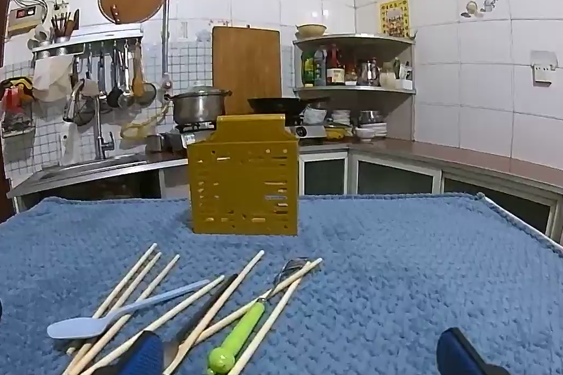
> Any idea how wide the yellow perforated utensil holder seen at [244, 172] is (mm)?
It's about 151 millimeters across.
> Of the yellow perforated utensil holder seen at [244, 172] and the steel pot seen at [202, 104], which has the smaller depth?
The yellow perforated utensil holder, I think.
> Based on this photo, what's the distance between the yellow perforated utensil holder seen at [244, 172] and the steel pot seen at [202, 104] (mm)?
Approximately 1081 millimeters.
